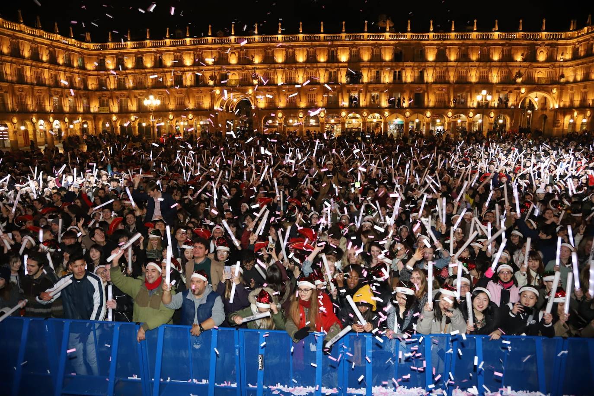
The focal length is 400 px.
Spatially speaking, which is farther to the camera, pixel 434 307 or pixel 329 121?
pixel 329 121

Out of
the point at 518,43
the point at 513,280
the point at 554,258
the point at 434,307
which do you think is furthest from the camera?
the point at 518,43

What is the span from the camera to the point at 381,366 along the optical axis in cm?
468

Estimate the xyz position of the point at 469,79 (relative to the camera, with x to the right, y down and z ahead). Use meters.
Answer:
(20.05, -13.78, 46.41)

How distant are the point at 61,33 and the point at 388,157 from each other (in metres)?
47.6

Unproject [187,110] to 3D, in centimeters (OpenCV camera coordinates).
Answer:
(-1300, -1037, 4759)

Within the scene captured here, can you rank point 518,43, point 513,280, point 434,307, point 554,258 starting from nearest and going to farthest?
1. point 434,307
2. point 513,280
3. point 554,258
4. point 518,43

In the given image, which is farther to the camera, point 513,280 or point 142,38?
point 142,38

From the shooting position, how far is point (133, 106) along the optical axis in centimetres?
4969

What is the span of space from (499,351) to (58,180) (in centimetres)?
1363

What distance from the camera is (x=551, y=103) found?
46875mm

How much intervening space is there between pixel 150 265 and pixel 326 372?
253 cm

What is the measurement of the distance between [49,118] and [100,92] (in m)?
8.27

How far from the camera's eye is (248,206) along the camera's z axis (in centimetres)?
1019

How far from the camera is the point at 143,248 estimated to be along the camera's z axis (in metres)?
7.52

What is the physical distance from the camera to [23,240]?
6.14 m

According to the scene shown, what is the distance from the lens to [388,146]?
2136 centimetres

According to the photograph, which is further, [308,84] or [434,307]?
[308,84]

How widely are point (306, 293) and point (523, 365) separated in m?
2.57

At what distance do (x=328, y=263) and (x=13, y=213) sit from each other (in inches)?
290

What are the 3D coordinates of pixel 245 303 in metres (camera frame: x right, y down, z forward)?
(-0.68, 1.40, 5.31)

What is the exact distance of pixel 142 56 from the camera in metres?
48.4

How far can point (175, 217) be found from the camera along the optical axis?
9.45 m
